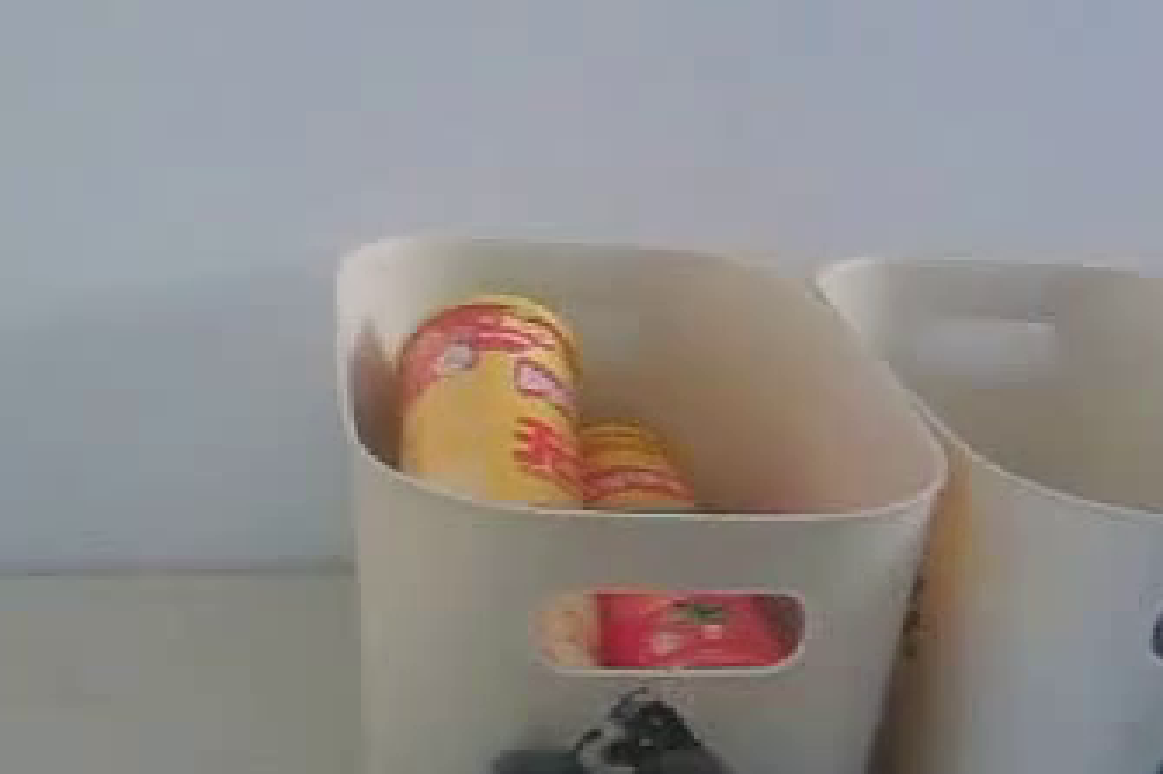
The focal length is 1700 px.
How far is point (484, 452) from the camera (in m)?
0.60
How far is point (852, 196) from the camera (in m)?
0.70
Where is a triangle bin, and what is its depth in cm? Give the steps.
Location: (633, 539)
Edge pixels: (357, 560), (919, 556)
Size in pixels = √((919 − 357)² + (560 − 556)²) = 562 px
Physical size ≈ 16.4 cm
Distance from the camera = focal length × physical size / size in pixels = 1700 × 16.4 / 562 = 49.6 cm
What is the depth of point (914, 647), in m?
0.58
